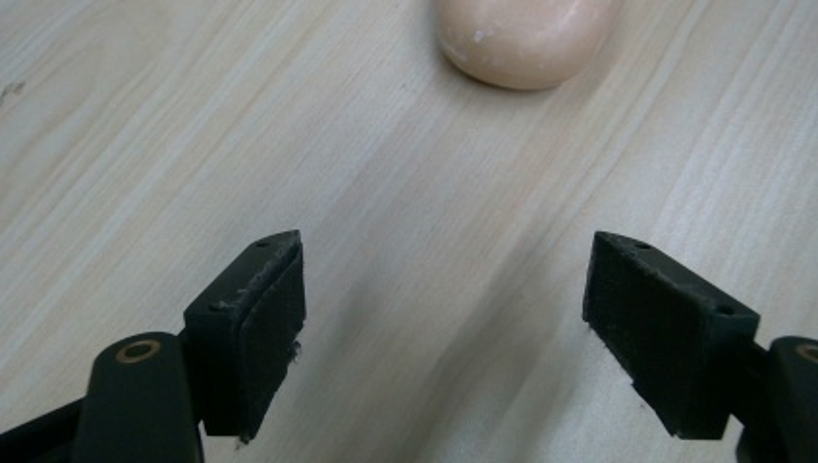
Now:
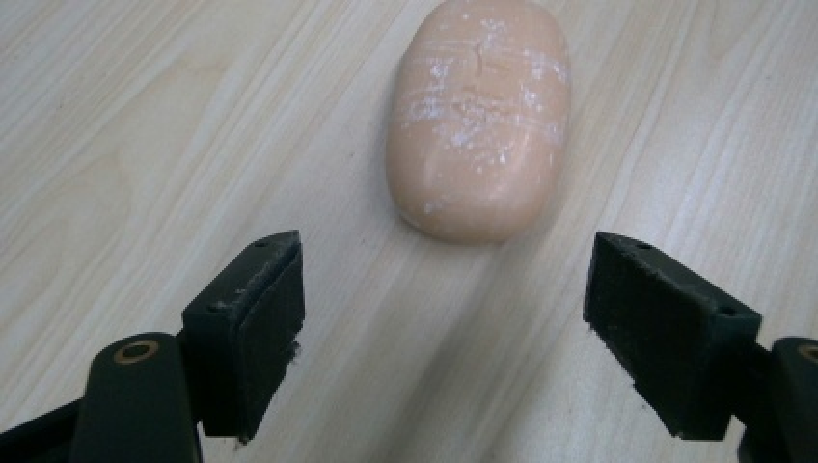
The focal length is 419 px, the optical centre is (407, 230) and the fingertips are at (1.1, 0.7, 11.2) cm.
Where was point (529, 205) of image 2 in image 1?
[583, 42]
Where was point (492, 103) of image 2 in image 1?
out of view
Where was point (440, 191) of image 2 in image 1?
[494, 16]
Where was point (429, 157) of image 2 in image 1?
out of view
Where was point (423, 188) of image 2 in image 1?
[477, 11]
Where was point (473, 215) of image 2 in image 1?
[525, 43]
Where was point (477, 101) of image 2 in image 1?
out of view
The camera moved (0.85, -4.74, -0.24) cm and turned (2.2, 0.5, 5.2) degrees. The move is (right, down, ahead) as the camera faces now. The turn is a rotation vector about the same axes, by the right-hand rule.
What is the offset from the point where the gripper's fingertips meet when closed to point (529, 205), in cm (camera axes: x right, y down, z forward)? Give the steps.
Same point in image 1: (583, 42)
Lens distortion: small
With the camera's turn undone = (583, 42) rotated by (-2.2, -0.5, -5.2) degrees = (559, 47)
Parallax in y = 47 - 205 = -158 px
Pixels from centre = 47 - 230 = -183 px
Depth = (focal length * move down - pixels from centre * move ahead) / parallax = (419 * (-4.74) - (-183) * (-0.24)) / (-158) = (-1986.06 - 43.92) / (-158) = -2029.98 / (-158) = 12.8 cm
Right of the camera = (x - centre x) * depth / focal length = (529 - 407) * 12.8 / 419 = 3.7 cm
Down from the camera = (y - centre y) * depth / focal length = (205 - 230) * 12.8 / 419 = -0.8 cm
From the fingertips = (right, down, depth) - fingertips = (3.7, -0.8, 12.8) - (1.1, 0.7, 11.2) = (2.6, -1.5, 1.6) cm
Between the fingers? no
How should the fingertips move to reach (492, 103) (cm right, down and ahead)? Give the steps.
Same point in image 1: out of view, so can't triangulate
Estimated depth ≈ 12.9 cm
Right of the camera = (x - centre x) * depth / focal length = (492 - 407) * 12.9 / 419 = 2.6 cm
Down from the camera = (y - centre y) * depth / focal length = (103 - 230) * 12.9 / 419 = -3.9 cm
From the fingertips = (right, down, depth) - fingertips = (2.6, -3.9, 12.9) - (1.1, 0.7, 11.2) = (1.5, -4.6, 1.7) cm
Between the fingers? no
